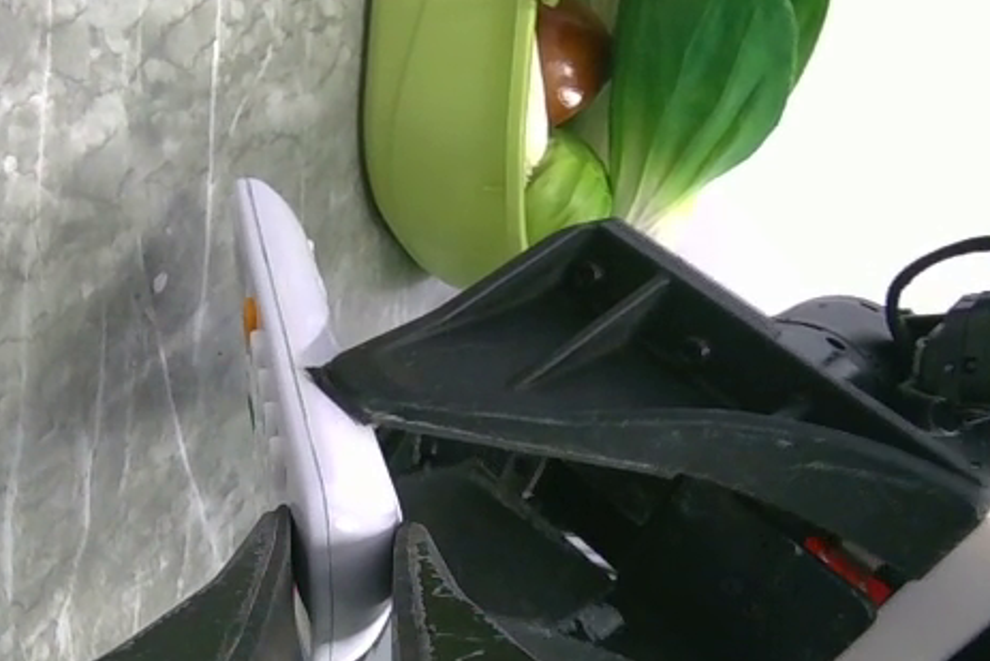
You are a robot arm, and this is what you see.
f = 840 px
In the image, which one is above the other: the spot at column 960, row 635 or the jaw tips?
the jaw tips
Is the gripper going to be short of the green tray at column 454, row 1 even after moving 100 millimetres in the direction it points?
yes
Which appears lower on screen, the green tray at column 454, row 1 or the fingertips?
the fingertips
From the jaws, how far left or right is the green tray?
right: 31 millimetres
